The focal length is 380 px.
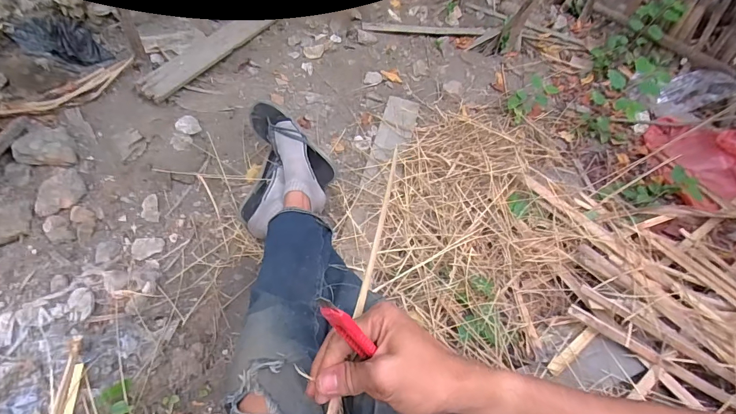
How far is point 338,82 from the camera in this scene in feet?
4.17

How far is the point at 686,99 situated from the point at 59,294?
6.036 ft

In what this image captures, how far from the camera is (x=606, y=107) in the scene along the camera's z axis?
1336 millimetres

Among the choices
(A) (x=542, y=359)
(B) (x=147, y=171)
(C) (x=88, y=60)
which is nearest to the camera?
(A) (x=542, y=359)

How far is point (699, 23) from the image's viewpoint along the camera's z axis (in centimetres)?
128.9

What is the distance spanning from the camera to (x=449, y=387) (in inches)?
11.41

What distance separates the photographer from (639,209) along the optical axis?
1.00 m

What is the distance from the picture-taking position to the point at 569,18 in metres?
1.58

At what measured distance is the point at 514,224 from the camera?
975 millimetres

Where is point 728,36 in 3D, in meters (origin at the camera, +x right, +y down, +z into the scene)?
(1.142, -0.541, 1.218)

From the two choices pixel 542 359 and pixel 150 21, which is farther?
pixel 150 21

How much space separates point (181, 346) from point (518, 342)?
2.271ft

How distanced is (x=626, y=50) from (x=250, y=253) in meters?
1.48

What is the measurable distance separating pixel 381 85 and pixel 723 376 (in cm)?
112.3

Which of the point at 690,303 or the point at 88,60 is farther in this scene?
the point at 88,60

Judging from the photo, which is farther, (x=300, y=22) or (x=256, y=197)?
(x=300, y=22)

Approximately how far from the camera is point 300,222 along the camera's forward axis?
0.79m

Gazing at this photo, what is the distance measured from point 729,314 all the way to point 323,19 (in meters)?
1.38

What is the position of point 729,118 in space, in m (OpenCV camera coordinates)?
(1.153, -0.283, 1.224)

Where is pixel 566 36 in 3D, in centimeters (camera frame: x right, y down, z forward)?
(79.7, -68.6, 154.3)

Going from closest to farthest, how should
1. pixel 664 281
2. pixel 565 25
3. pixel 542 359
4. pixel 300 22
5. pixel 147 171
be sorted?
pixel 542 359 → pixel 664 281 → pixel 147 171 → pixel 300 22 → pixel 565 25

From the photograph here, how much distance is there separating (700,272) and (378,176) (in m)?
0.80

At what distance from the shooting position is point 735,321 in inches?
32.33
